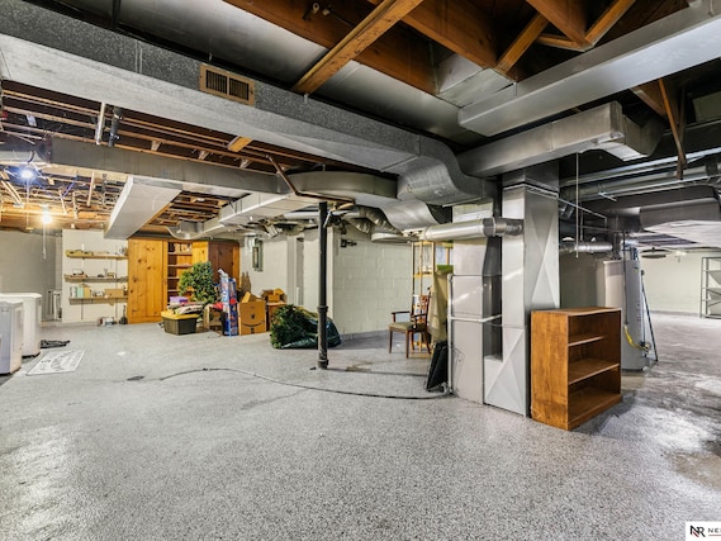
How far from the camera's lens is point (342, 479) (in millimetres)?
2219

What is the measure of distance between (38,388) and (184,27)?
4.18 m

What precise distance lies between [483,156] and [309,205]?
275 centimetres

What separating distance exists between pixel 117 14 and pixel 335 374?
12.9ft

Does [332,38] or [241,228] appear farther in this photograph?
[241,228]

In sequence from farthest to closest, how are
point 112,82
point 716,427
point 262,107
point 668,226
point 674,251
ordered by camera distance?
point 674,251 > point 668,226 > point 716,427 > point 262,107 > point 112,82

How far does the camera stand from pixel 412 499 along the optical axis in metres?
2.03

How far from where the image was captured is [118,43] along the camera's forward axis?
1610 mm

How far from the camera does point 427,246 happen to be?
27.1 feet

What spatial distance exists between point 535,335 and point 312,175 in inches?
112

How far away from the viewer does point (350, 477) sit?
225cm

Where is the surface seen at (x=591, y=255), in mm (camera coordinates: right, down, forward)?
(3494, -231, 5525)

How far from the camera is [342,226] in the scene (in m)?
6.60

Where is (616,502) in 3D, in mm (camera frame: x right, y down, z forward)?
(1433, 1301, 2044)

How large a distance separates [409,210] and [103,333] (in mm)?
6913

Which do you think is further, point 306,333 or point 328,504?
point 306,333

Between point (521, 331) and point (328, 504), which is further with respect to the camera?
point (521, 331)

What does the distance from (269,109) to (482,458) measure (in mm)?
2676

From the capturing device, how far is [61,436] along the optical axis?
274 cm

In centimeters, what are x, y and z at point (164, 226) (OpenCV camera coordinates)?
(-472, -106, 855)

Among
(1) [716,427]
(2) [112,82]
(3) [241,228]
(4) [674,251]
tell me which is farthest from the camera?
(4) [674,251]

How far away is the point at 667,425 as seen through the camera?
3.13 m

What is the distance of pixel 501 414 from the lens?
3345 millimetres
